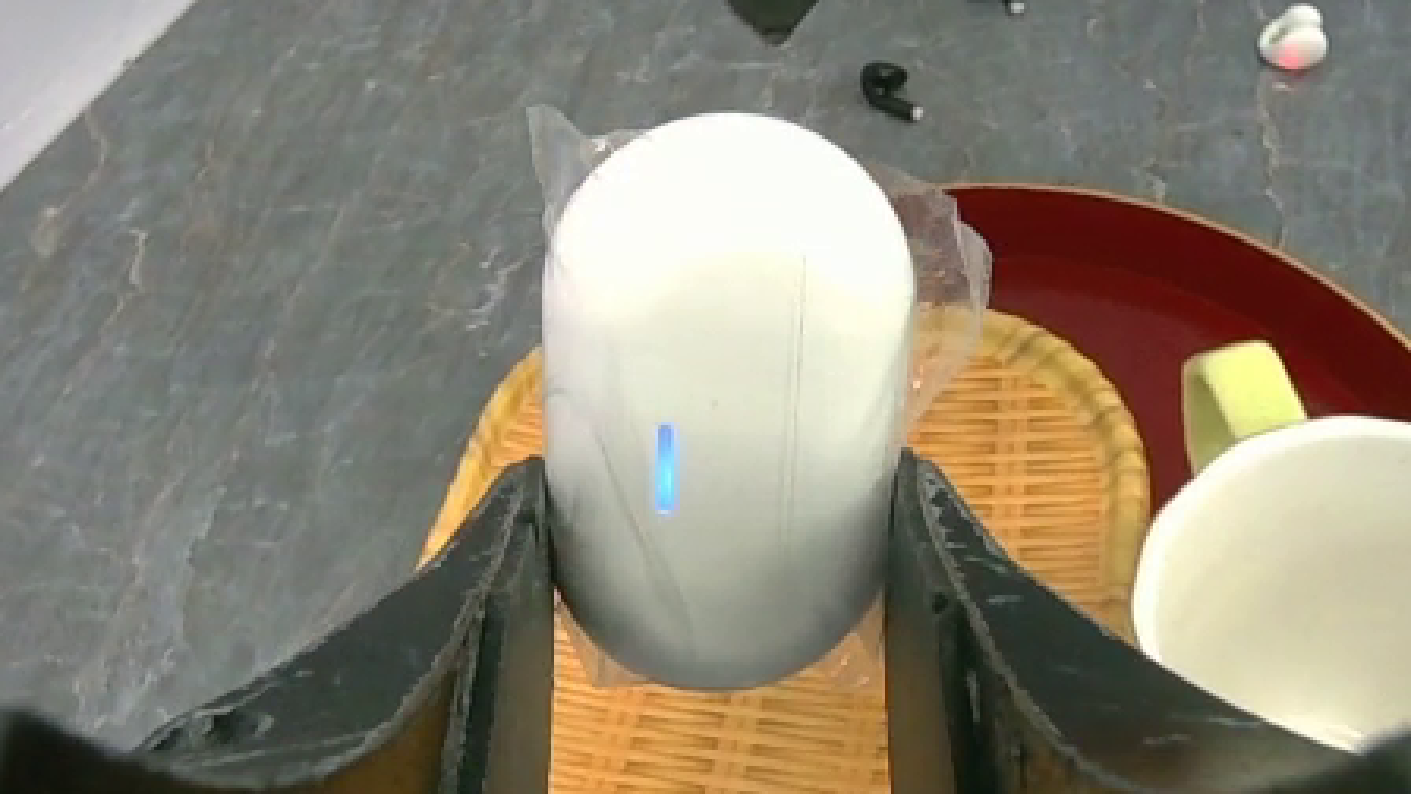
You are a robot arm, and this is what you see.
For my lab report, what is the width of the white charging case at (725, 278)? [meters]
Approx. 0.037 m
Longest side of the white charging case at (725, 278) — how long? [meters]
Approx. 0.062 m
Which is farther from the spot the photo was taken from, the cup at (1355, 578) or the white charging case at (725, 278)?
The cup
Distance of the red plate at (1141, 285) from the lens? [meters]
Approx. 0.390 m
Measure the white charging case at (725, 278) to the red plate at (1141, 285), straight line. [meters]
Approx. 0.299 m
